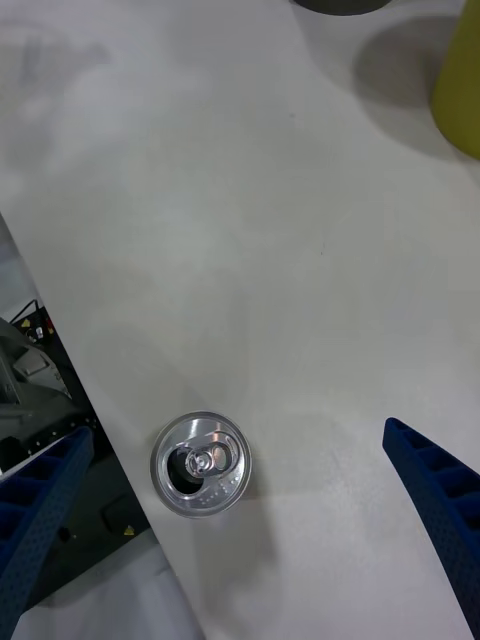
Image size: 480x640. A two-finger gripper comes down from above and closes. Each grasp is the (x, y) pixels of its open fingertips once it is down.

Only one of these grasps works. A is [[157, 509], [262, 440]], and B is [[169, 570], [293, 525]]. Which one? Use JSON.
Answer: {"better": "A", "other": "misses"}

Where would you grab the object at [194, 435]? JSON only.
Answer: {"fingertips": [[186, 534], [222, 401]]}

